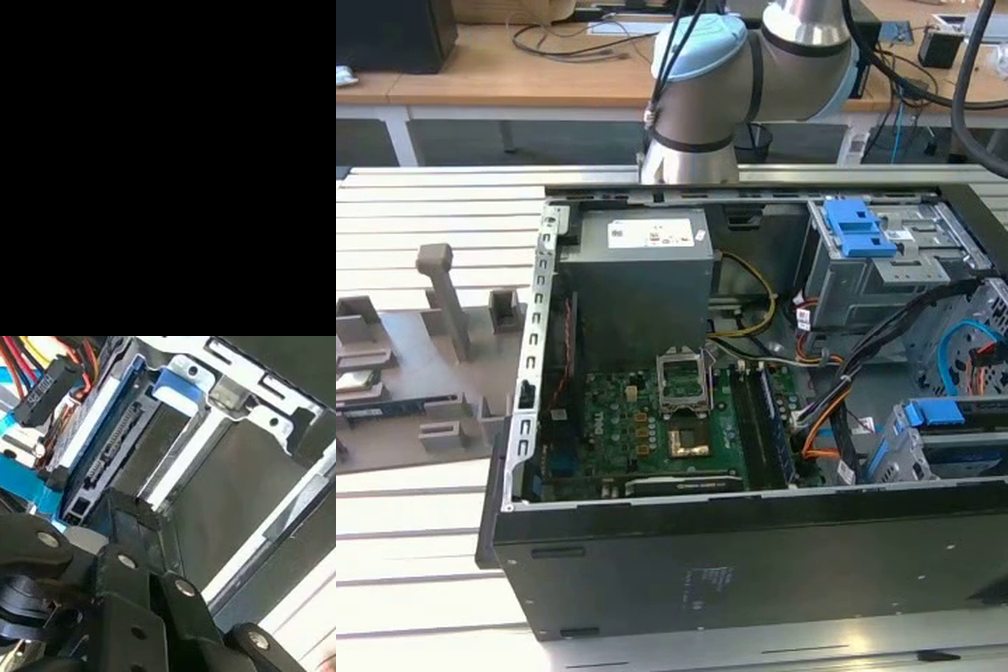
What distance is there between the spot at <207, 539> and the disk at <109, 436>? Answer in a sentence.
The vector from the spot at <207, 539> to the disk at <109, 436> has a length of 116 mm.
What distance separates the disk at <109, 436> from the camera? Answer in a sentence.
The distance between the camera and the disk at <109, 436> comes out to 211 mm.
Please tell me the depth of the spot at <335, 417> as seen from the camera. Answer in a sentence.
Seen from the camera, the spot at <335, 417> lies at a depth of 194 mm.
